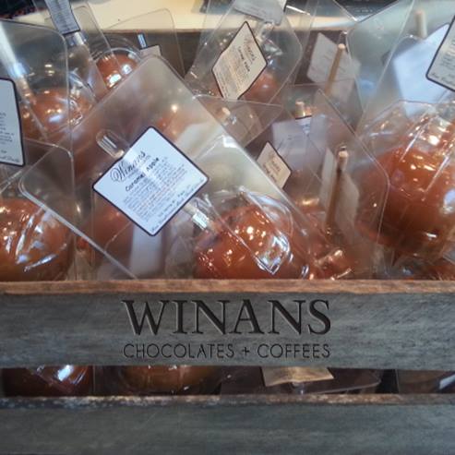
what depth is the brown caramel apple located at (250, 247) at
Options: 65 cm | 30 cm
65 cm
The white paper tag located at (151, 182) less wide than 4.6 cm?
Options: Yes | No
No
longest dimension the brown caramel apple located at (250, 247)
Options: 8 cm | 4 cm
8 cm
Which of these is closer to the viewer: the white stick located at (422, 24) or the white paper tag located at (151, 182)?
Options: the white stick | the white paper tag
the white paper tag
